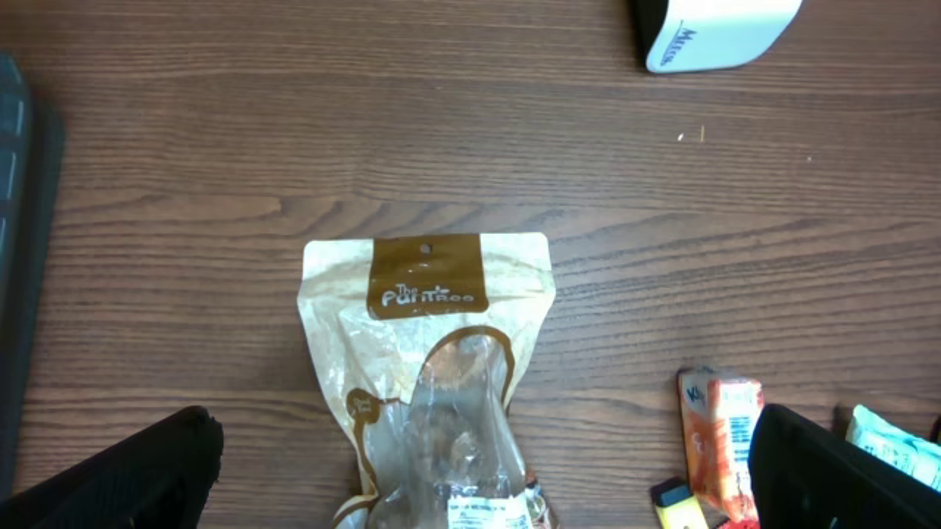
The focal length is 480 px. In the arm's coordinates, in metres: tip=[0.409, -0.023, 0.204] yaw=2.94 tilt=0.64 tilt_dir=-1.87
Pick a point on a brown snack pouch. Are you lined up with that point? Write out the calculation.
Brown snack pouch: at (422, 307)
Where the gripper would land, going straight down: (444, 379)
Error right in the picture ~ -0.013 m
Error up in the picture ~ 0.040 m
Picture right, in the arm's axes = (cos(yaw), sin(yaw)) = (cos(2.94), sin(2.94)) = (-0.980, 0.200)
Picture up, in the arm's axes = (-sin(yaw), cos(yaw)) = (-0.200, -0.980)
Move = error right * picture right + error up * picture up = -0.013 * (-0.980, 0.200) + 0.040 * (-0.200, -0.980) = (0.005, -0.042) m
Goal = tip + move = (0.409, -0.023) + (0.005, -0.042) = (0.414, -0.065) m
Length of the move = sqrt(0.005**2 + (-0.042)**2) = 0.042 m
Lined up (within 0.02 m)? 0.042 >= 0.02, so no
